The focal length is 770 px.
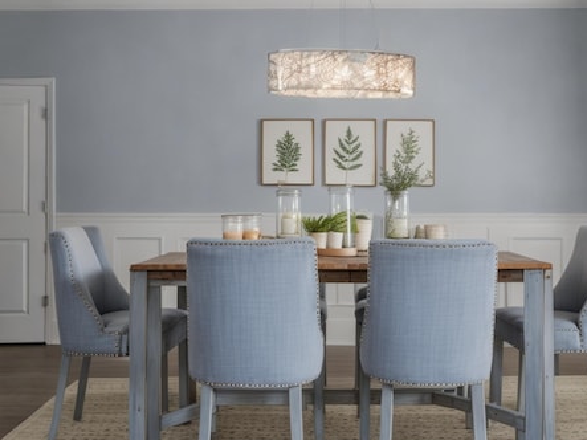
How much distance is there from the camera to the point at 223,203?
5.91m

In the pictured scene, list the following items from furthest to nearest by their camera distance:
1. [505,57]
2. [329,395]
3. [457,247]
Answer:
[505,57] > [329,395] > [457,247]

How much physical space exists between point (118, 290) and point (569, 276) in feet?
7.31

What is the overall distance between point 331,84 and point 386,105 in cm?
240

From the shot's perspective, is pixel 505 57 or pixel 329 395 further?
pixel 505 57

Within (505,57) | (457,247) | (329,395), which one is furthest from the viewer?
(505,57)

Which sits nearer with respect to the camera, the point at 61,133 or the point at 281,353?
the point at 281,353

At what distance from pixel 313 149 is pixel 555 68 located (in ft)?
6.43

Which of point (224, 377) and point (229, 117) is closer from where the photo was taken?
point (224, 377)

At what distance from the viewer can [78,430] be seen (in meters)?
3.53

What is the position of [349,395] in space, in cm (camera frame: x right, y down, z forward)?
(24, 77, 334)

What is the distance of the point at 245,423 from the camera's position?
11.9ft

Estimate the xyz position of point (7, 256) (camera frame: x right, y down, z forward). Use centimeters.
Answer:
(-218, 28, 593)

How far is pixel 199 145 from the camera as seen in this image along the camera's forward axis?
5916 millimetres

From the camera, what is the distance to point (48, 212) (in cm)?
592

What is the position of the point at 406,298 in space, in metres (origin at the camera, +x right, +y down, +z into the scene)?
(0.39, 0.27, 2.64)

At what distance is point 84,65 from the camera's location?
19.5 feet

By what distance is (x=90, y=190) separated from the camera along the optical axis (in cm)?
593

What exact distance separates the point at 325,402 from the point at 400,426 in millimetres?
459

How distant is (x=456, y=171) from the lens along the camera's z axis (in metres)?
5.85

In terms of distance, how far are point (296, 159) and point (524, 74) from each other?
73.3 inches

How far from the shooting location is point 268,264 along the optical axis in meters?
2.61

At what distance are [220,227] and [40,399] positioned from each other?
2.13 m
